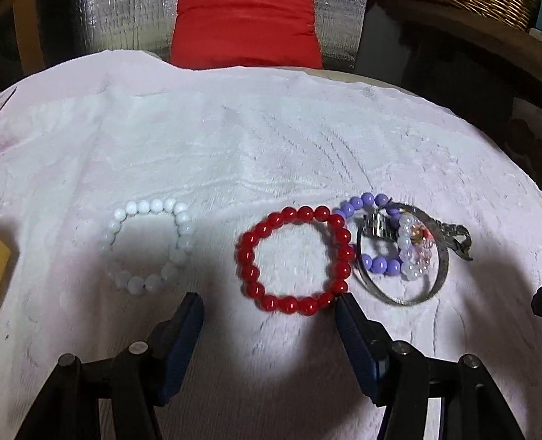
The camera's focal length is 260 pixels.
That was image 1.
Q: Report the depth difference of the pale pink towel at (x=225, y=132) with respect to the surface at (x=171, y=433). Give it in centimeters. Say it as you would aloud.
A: Sixteen centimetres.
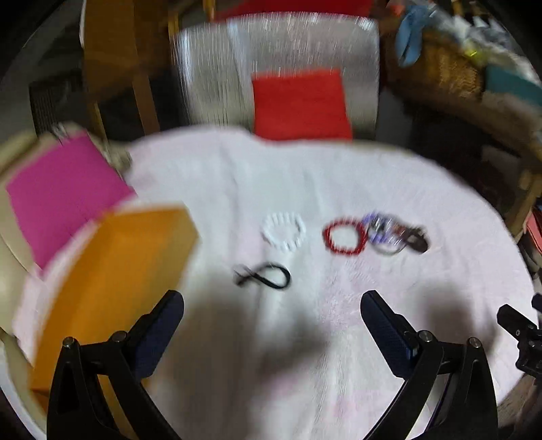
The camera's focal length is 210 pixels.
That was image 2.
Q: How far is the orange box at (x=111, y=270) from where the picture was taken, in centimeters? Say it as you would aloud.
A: Twenty-seven centimetres.
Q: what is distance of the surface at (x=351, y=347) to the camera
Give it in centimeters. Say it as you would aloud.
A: Seventeen centimetres.
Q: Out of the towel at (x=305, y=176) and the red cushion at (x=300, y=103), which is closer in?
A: The towel.
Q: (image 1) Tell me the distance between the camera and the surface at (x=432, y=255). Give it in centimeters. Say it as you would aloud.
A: Fifteen centimetres.
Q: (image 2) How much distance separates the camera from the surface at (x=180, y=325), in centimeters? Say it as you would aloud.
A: Twenty-one centimetres.
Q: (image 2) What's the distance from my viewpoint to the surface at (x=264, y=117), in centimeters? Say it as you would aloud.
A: Seventy-six centimetres.
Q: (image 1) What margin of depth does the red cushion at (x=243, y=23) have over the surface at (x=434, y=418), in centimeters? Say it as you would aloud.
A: Forty-five centimetres.
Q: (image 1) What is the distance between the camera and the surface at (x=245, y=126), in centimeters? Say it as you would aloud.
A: Twenty-four centimetres.
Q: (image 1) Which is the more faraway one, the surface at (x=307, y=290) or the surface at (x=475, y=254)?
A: The surface at (x=475, y=254).
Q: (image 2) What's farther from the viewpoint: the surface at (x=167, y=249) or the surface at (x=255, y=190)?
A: The surface at (x=255, y=190).
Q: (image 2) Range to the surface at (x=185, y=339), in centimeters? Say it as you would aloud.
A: Twenty centimetres.
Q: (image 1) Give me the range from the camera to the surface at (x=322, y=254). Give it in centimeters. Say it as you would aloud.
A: Fourteen centimetres.
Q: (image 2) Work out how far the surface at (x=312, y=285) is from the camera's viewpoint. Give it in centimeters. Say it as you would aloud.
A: Twenty-three centimetres.
